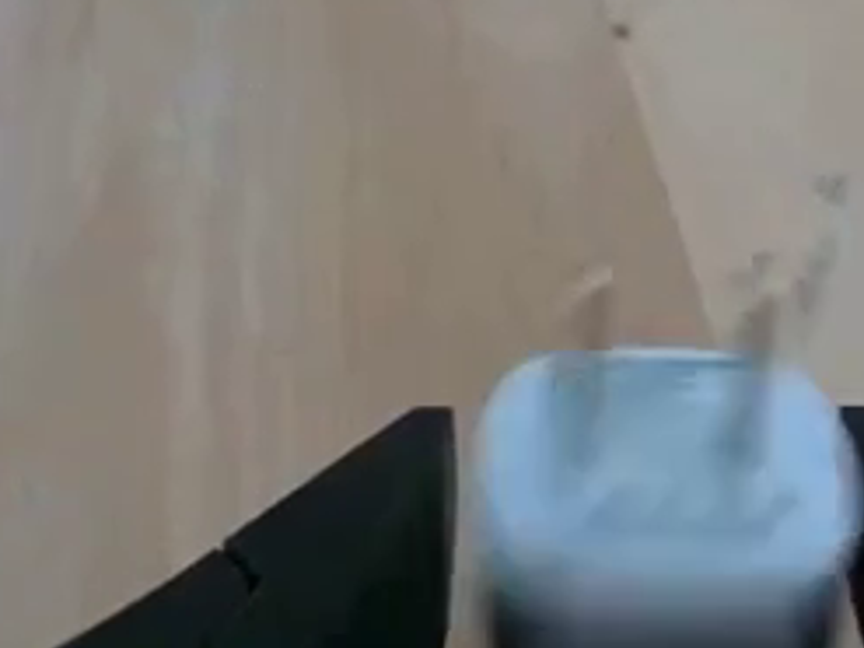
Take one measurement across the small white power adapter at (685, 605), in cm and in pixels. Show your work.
Physical size ≈ 2.6 cm
Edges: (491, 605), (837, 605)
Apparent size = 837 − 491 = 346 px
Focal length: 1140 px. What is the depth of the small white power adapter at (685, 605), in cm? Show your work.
Distance = focal length × physical size ÷ apparent size = 1140 × 2.6 ÷ 346 = 8.6 cm
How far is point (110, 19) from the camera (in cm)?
21.0
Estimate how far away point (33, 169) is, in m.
0.181
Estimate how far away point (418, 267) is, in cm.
15.8
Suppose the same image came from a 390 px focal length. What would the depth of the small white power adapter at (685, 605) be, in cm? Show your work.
Distance = focal length × physical size ÷ apparent size = 390 × 2.6 ÷ 346 = 2.9 cm
